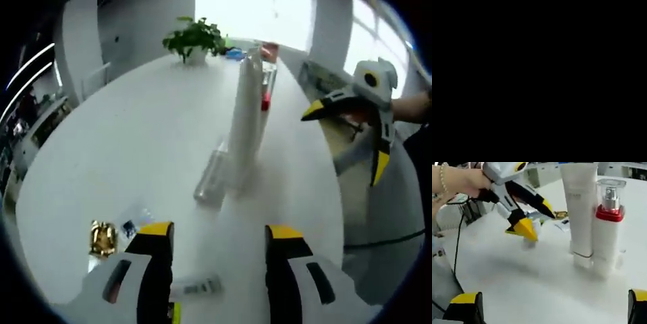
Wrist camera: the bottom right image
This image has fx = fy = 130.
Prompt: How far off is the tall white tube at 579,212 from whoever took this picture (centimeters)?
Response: about 18.7 cm

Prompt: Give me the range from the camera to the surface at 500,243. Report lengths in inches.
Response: about 15.5 in

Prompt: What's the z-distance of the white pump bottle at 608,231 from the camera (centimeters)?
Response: about 15.9 cm

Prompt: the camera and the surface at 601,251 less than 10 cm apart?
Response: no

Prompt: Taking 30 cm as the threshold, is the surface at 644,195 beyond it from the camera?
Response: yes

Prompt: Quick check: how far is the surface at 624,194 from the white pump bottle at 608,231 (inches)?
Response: about 20.4 in

